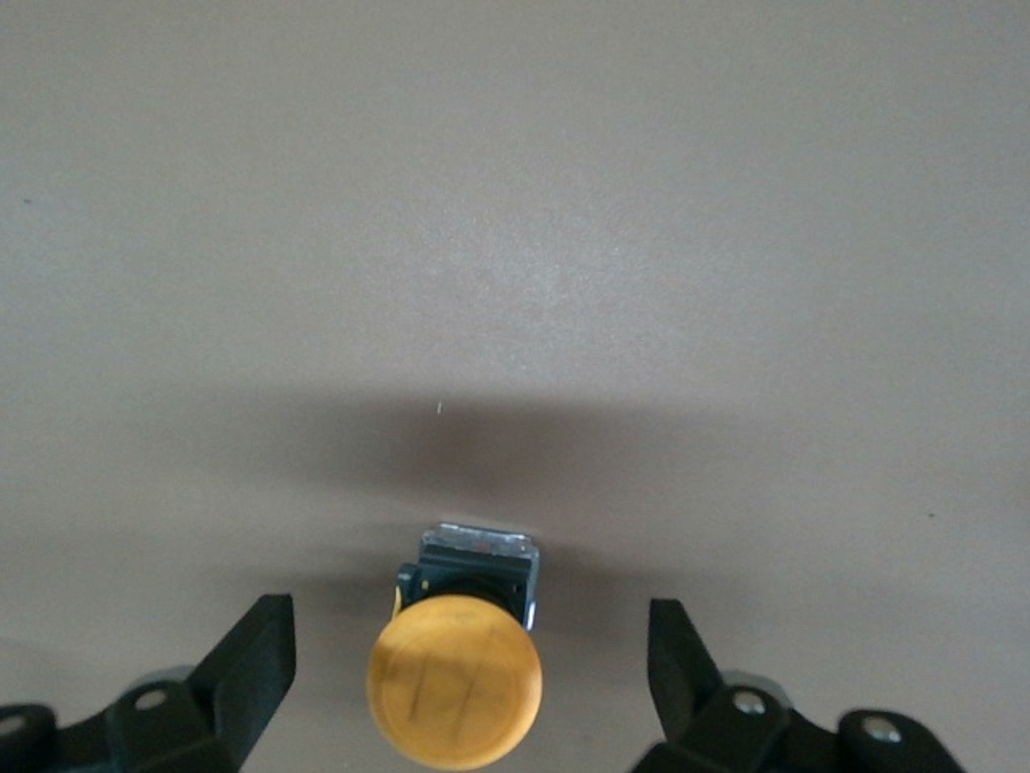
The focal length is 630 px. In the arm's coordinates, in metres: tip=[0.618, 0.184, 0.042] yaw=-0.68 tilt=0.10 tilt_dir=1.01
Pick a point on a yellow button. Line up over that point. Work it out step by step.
Yellow button: pixel (454, 678)
Spot straight below the gripper: (478, 615)
Error right in the picture ≈ -0.002 m
Error up in the picture ≈ 0.000 m
Picture right, in the arm's axes = (cos(yaw), sin(yaw)) = (cos(-0.68), sin(-0.68)) = (0.778, -0.629)
Picture up, in the arm's axes = (-sin(yaw), cos(yaw)) = (0.629, 0.778)
Move = error right × picture right + error up × picture up = -0.002 × (0.778, -0.629) + 0.000 × (0.629, 0.778) = (-0.002, 0.001) m
Target = tip + move = (0.618, 0.184) + (-0.002, 0.001) = (0.616, 0.185) m
Distance to move = √((-0.002)² + 0.001²) = 0.002 m
Lined up before moving (within 0.02 m)? 0.002 < 0.02, so yes
